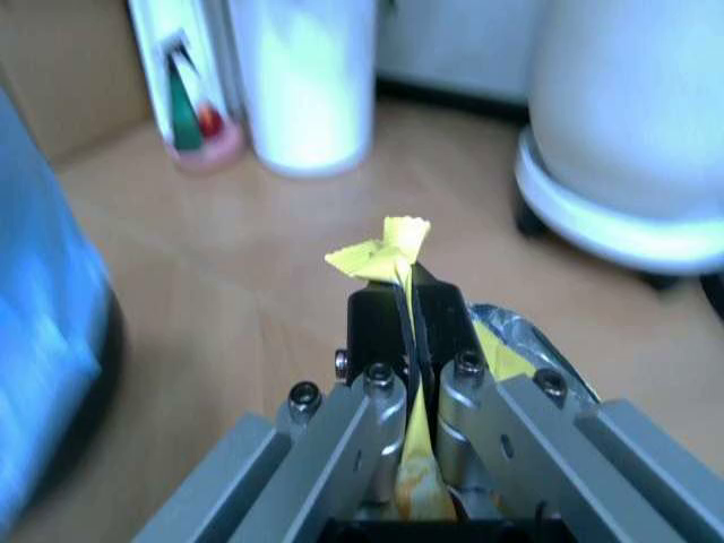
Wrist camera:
sensor-to-spot at pixel [329, 51] distance (metres): 0.83
depth at the spot at pixel [250, 170] (metres): 0.97
more distant of the spot at pixel [171, 175] / the spot at pixel [596, 95]: spot at pixel [171, 175]
direct distance the spot at pixel [632, 360]–the spot at pixel [250, 170] (metres): 0.87
the spot at pixel [632, 360] range from camera (metres): 0.55
range to the spot at pixel [112, 111] (metres): 1.11
real distance the spot at pixel [171, 175] to the spot at pixel [329, 51] (metres): 0.48
the spot at pixel [57, 156] depth (from camera) (metres): 1.01
